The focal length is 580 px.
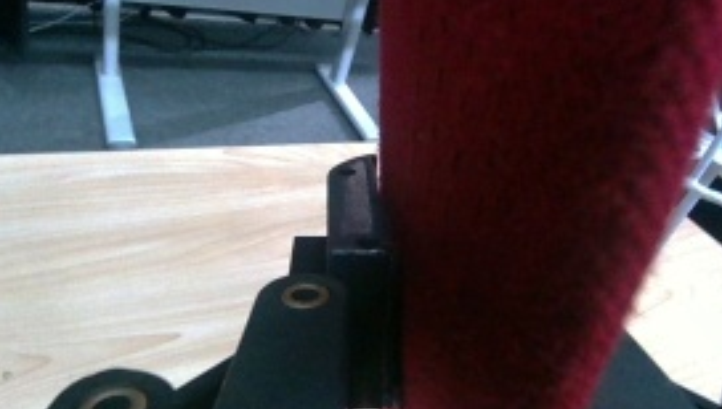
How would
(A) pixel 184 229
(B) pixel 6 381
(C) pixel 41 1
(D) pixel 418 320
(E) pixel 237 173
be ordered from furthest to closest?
(C) pixel 41 1 > (E) pixel 237 173 > (A) pixel 184 229 > (B) pixel 6 381 > (D) pixel 418 320

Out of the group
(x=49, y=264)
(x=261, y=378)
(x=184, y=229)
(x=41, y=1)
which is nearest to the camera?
(x=261, y=378)

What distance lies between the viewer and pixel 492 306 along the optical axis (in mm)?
65

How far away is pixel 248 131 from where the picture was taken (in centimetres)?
160.5

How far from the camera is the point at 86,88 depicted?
1574mm

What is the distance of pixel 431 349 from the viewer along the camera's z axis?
0.257ft

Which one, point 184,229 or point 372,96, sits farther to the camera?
point 372,96

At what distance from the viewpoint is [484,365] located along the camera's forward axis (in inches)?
2.69

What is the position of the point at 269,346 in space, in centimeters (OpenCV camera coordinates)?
(-1.0, 1.6, 6.5)

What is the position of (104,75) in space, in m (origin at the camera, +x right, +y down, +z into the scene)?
(-0.719, -0.361, 1.576)

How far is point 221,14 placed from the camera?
2.15 m

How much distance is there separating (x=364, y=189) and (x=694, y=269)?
1.869 ft

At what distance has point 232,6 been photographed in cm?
167.0

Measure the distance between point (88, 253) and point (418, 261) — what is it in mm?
351

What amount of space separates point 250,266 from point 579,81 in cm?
37.4

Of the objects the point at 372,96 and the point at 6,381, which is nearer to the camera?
the point at 6,381

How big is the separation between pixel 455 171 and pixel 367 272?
24 millimetres

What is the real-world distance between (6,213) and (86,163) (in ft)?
0.25

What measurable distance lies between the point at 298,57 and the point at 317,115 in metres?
0.40

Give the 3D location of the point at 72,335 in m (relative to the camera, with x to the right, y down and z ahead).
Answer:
(-0.165, 0.075, 0.325)

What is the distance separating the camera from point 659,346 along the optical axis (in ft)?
1.52

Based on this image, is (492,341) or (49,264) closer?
(492,341)

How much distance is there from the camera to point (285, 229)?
0.45 m
